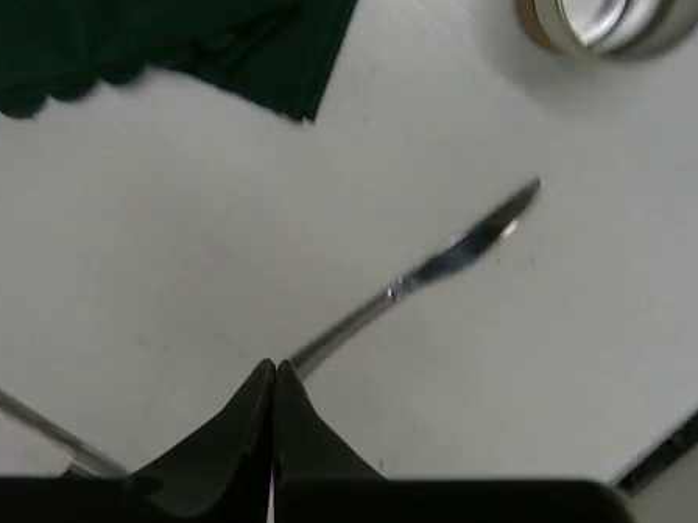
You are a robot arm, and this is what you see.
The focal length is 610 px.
[request] Which one is closer up, pixel column 260, row 92 or pixel column 666, row 363?
A. pixel column 260, row 92
B. pixel column 666, row 363
[reply] A
[request] Say how far pixel column 544, row 282 is from pixel column 373, row 33.
A. 31.9 centimeters
B. 19.5 centimeters
[reply] B
[request] From the viewpoint of this shot, is pixel column 544, row 282 under 20 centimeters away?
A. No
B. Yes
[reply] A
[request] So how far is pixel column 666, row 363 from pixel column 556, row 173?
A. 16.5 centimeters
B. 24.4 centimeters
[reply] A
[request] Tell me which of pixel column 684, row 53 and pixel column 186, row 408 sits nearer to the lens.
A. pixel column 684, row 53
B. pixel column 186, row 408
[reply] A
[request] Can you tell how far pixel column 556, row 173 is from the camera?
A. 23.4 centimeters
B. 39.7 centimeters
C. 13.8 centimeters
[reply] B
[request] Give me the range from the camera to pixel column 373, row 33.
A. 36.5 centimeters
B. 22.1 centimeters
C. 13.4 centimeters
D. 8.1 centimeters
[reply] A
